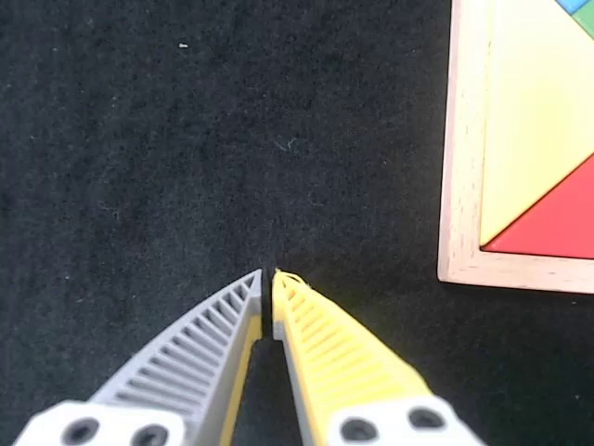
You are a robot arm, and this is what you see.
Operator: Is point (589, 362) in excess of 22 cm from the lens?
Robot: nope
Operator: Is point (125, 22) in excess of 23 cm from the lens?
Robot: nope
Operator: Is point (194, 388) in excess of 10 cm from the lens?
Robot: nope
